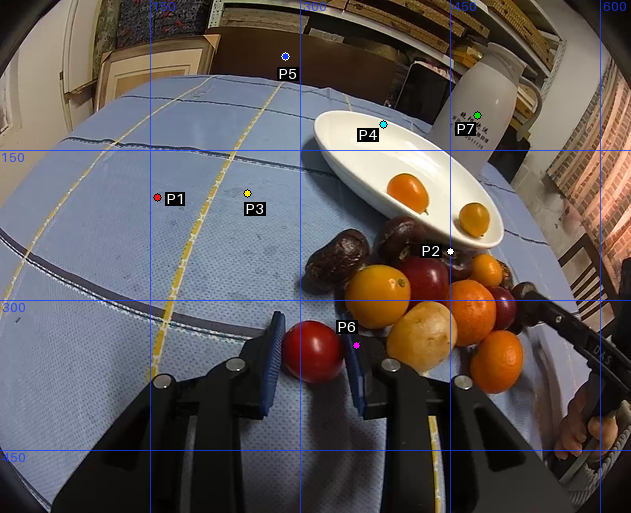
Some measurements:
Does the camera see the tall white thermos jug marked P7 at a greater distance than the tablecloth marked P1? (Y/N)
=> Y.
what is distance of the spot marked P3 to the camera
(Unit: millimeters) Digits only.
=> 188
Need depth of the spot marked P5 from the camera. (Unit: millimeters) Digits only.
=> 781
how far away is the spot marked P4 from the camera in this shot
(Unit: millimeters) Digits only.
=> 320
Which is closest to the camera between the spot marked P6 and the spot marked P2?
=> spot marked P6
